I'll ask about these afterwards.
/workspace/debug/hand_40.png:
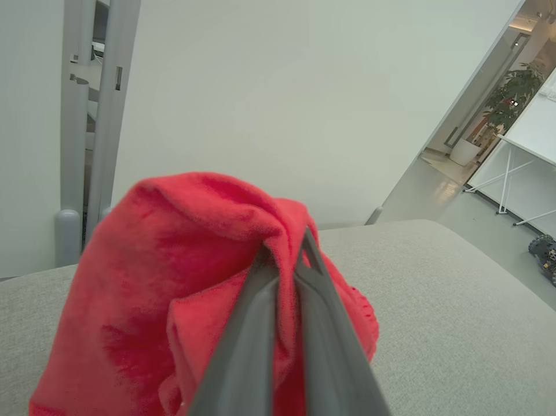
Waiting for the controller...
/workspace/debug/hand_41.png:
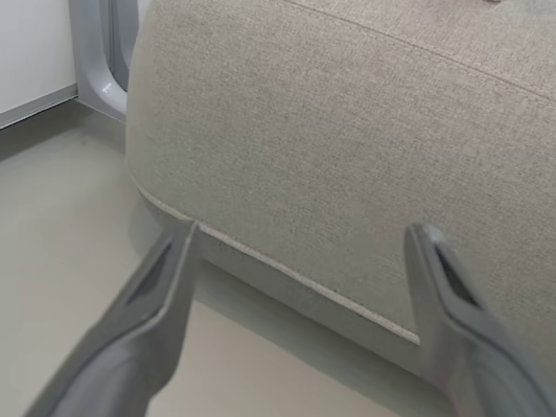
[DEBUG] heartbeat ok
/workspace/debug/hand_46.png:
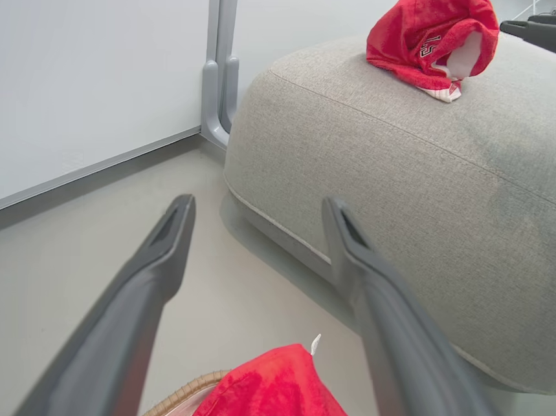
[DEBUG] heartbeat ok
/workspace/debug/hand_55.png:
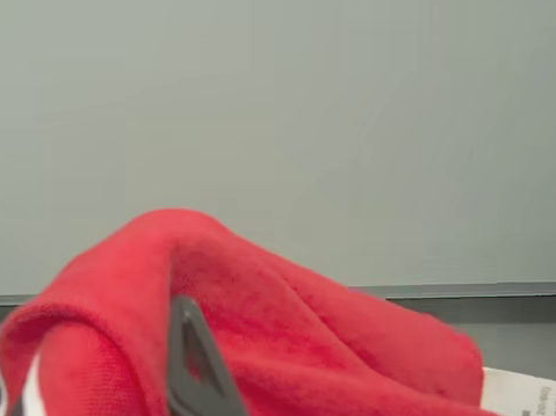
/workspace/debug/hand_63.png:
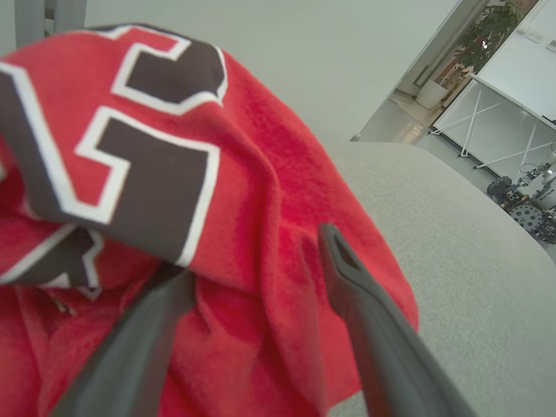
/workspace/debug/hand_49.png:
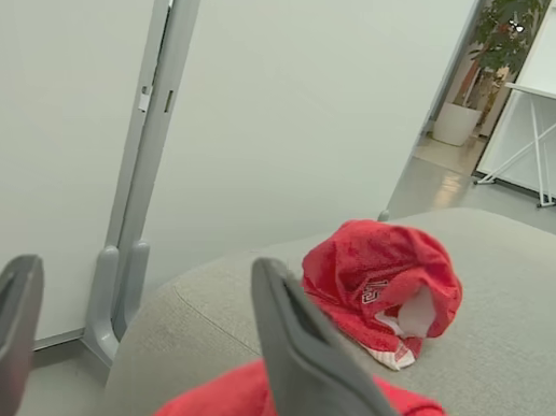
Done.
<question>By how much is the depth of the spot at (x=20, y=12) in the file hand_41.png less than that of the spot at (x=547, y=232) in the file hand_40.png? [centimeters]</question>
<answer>213.3 centimetres</answer>
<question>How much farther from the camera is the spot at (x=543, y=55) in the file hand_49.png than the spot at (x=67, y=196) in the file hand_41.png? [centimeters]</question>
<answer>327.8 centimetres</answer>
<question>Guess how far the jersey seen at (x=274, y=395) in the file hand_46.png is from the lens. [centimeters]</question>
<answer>28.9 centimetres</answer>
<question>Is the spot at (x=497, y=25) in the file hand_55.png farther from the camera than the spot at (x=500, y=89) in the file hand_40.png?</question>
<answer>no</answer>
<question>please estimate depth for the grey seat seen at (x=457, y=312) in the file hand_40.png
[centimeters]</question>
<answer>46.1 centimetres</answer>
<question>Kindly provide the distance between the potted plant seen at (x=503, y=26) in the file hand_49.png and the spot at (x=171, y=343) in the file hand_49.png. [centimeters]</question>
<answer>484.0 centimetres</answer>
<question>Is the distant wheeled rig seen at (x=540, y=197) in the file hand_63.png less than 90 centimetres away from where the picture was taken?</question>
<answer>no</answer>
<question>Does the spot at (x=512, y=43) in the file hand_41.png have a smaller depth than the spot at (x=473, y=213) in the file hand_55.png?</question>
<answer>yes</answer>
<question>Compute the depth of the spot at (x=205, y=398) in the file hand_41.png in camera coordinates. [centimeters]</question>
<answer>46.8 centimetres</answer>
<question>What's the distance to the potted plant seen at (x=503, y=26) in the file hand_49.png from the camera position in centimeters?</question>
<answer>475.5 centimetres</answer>
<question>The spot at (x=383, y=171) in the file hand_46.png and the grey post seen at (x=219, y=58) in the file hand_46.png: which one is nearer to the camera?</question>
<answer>the spot at (x=383, y=171) in the file hand_46.png</answer>
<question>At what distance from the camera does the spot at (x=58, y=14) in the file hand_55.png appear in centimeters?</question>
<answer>60.5 centimetres</answer>
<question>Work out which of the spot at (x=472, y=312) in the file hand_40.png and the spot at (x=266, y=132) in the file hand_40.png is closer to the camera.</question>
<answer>the spot at (x=472, y=312) in the file hand_40.png</answer>
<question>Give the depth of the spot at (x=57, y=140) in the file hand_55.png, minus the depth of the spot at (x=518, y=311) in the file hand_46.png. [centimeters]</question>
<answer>32.7 centimetres</answer>
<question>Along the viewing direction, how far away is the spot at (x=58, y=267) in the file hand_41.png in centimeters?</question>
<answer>55.4 centimetres</answer>
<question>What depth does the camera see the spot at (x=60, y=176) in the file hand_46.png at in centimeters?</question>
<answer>53.5 centimetres</answer>
